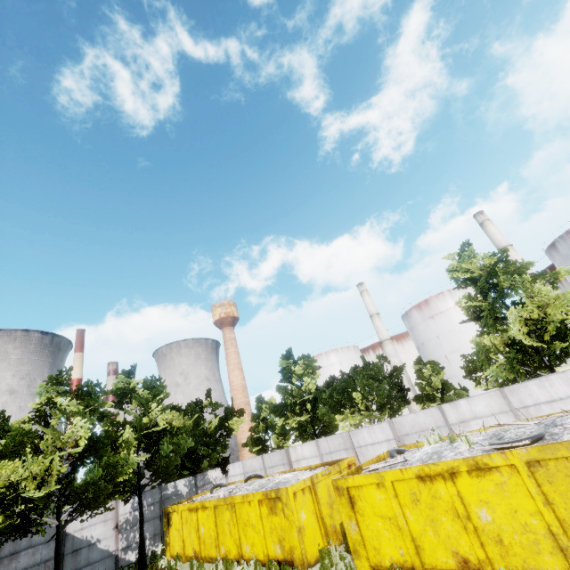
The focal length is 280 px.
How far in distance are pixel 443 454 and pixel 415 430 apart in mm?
7029

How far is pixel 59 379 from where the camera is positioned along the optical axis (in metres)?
15.0

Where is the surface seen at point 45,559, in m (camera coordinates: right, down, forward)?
(-13.65, 15.68, 16.27)

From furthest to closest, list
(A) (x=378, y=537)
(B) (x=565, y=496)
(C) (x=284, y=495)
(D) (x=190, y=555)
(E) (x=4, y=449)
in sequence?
(E) (x=4, y=449), (D) (x=190, y=555), (C) (x=284, y=495), (A) (x=378, y=537), (B) (x=565, y=496)

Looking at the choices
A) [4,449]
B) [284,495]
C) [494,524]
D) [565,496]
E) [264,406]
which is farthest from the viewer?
[264,406]

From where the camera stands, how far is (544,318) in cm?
1312

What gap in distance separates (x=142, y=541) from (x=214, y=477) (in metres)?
8.45

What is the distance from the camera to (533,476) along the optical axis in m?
6.61

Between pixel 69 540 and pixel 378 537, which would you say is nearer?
pixel 378 537

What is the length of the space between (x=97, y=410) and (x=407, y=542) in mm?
14995

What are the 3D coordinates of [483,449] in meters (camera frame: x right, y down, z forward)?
(5.49, 4.55, 7.90)

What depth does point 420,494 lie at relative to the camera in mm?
8156

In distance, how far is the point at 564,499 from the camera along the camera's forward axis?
623 cm

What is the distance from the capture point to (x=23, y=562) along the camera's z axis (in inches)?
619

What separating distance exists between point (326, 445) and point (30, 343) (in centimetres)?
8371

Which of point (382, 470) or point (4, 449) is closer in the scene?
point (382, 470)

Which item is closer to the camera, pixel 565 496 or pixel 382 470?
pixel 565 496

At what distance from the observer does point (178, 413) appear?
1000 inches

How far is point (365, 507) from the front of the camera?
9.20m

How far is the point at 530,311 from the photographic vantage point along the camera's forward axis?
13117mm

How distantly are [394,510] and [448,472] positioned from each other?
216 cm

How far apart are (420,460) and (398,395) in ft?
37.0

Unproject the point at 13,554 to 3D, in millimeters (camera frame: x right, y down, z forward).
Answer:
(-14876, 14778, 15633)
